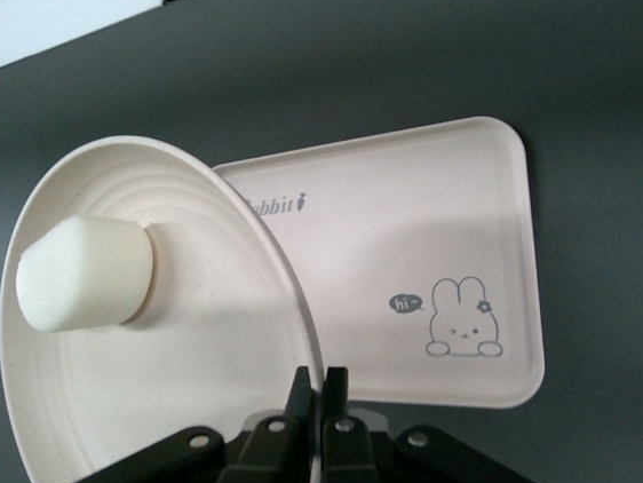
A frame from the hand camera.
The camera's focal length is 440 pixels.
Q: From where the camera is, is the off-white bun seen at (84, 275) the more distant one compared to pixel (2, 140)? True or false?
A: false
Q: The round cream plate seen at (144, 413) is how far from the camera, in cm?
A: Depth: 20.4 cm.
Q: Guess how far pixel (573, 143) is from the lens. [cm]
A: The depth is 31.3 cm.
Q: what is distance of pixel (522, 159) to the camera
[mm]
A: Close to 322 mm.
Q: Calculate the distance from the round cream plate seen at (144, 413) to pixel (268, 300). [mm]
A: Roughly 88 mm in a straight line.
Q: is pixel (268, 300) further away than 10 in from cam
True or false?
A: false
